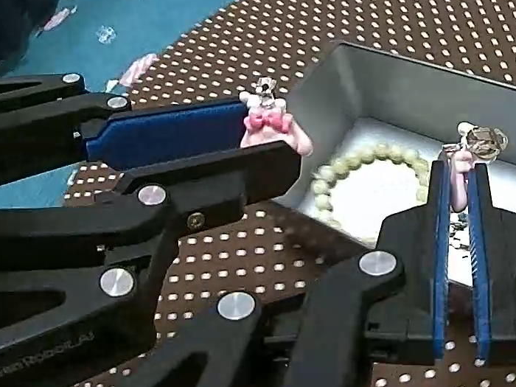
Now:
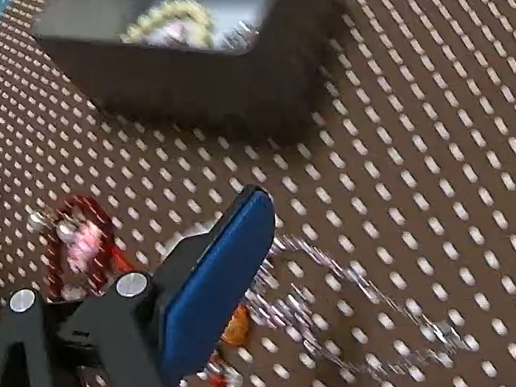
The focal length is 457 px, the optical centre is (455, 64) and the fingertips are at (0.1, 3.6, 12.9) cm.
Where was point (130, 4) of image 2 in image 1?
[336, 125]
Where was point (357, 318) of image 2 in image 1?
out of view
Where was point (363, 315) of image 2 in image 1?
out of view
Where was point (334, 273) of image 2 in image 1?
out of view
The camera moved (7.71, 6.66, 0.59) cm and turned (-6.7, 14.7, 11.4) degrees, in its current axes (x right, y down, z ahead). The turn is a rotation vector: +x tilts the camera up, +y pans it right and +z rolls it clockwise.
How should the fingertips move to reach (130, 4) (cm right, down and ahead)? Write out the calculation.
Match in image 1: (336, 125)
Lens distortion: too large to triangulate
Depth by eye ~ 23.5 cm
Right of the camera ~ -20.7 cm
Down from the camera ~ -3.8 cm
Offset = (right, down, depth) - fingertips = (-20.7, -3.8, 23.5) - (0.1, 3.6, 12.9) = (-20.8, -7.4, 10.6) cm
Would closing now pinch that exact spot? no
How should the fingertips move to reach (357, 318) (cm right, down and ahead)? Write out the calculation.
Match in image 1: out of view, so can't triangulate
Depth by eye ~ 15.2 cm
Right of the camera ~ -3.8 cm
Down from the camera ~ 9.7 cm
Offset = (right, down, depth) - fingertips = (-3.8, 9.7, 15.2) - (0.1, 3.6, 12.9) = (-3.9, 6.1, 2.3) cm
Would closing now pinch that exact spot? no
